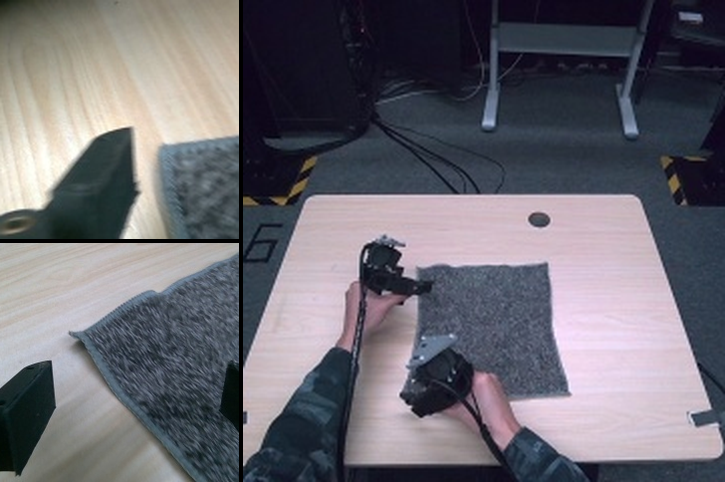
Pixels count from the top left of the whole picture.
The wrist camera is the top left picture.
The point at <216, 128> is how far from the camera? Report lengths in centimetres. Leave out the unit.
13.7
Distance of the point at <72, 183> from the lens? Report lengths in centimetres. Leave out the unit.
7.2
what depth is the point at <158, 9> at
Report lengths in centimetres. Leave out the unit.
17.3
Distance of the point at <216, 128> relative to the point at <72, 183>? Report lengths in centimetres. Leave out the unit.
8.0
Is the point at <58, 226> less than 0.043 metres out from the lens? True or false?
false
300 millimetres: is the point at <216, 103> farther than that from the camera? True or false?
false
